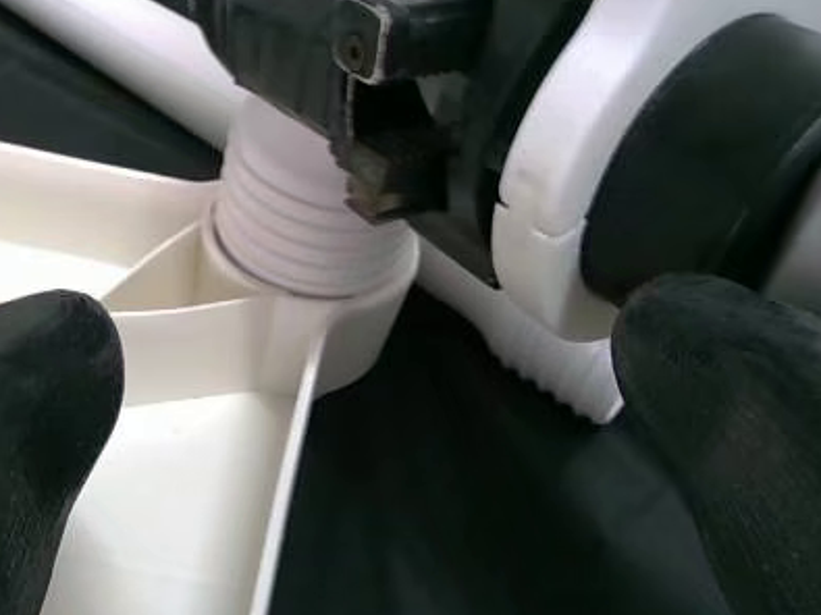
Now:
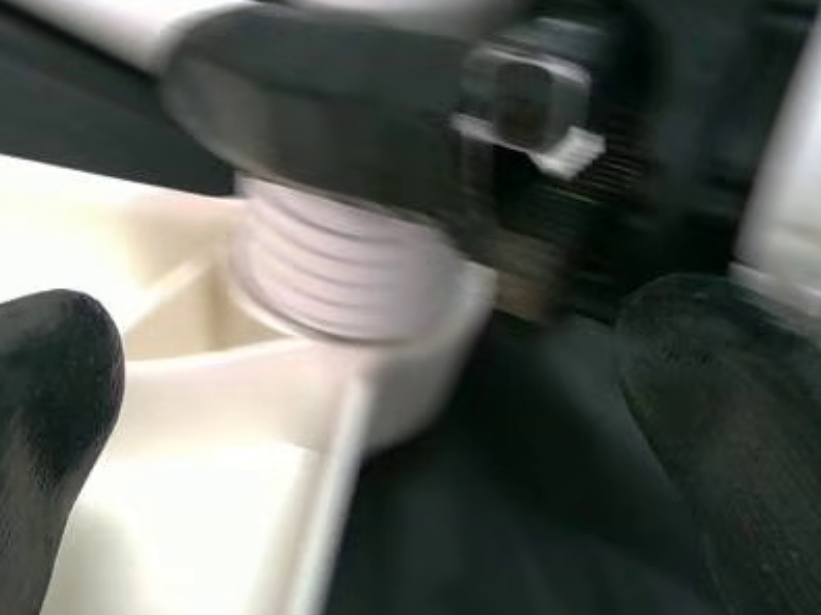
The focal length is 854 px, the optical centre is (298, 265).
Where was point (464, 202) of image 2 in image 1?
moved
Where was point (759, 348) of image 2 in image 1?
on the gripper
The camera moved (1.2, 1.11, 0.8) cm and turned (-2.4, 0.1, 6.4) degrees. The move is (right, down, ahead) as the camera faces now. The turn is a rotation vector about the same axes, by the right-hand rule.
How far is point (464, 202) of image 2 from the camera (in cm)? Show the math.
In image 1: it moved, so can't triangulate
Depth by eye ≈ 9.5 cm
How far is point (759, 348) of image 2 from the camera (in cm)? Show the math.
In image 1: it moves with the camera, so can't triangulate
Depth by eye ≈ 7.6 cm
